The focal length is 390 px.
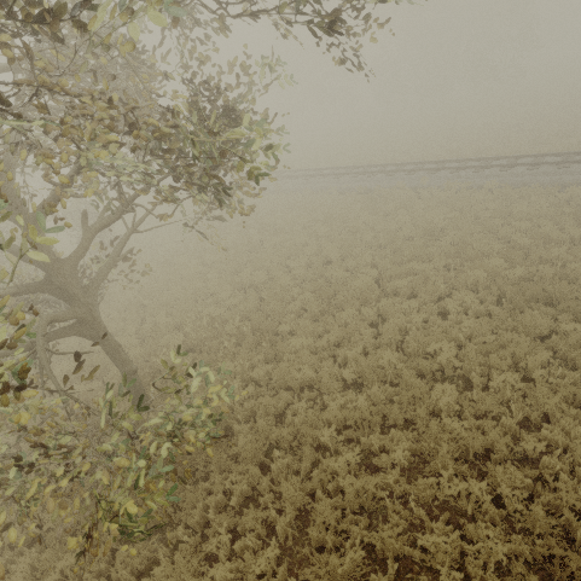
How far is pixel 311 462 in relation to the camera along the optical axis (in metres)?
7.62

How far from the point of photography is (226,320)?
513 inches

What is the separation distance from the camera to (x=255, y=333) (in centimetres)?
1219

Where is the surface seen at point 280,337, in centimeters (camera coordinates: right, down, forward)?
(-29, 144, 1166)

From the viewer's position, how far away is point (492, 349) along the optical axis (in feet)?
29.3

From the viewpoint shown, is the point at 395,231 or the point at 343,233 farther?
the point at 343,233

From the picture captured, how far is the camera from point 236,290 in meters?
14.6

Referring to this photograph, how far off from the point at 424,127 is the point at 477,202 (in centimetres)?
2173

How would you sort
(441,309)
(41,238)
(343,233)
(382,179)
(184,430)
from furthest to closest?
(382,179) → (343,233) → (441,309) → (184,430) → (41,238)

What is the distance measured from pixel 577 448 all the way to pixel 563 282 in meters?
5.10

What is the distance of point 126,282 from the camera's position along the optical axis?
17959 mm

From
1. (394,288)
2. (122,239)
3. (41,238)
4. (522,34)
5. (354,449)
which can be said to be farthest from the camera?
(522,34)

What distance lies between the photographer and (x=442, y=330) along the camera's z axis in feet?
31.2

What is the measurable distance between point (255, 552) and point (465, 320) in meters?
7.38

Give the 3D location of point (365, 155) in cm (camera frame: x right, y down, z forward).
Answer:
(573, -1028, 2971)

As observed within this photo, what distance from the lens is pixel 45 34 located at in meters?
3.33

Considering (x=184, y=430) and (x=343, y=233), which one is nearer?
(x=184, y=430)

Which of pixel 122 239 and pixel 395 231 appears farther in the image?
pixel 395 231

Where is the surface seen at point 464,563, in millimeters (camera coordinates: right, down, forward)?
(2619, 4118, 5611)

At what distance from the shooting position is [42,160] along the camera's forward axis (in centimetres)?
339
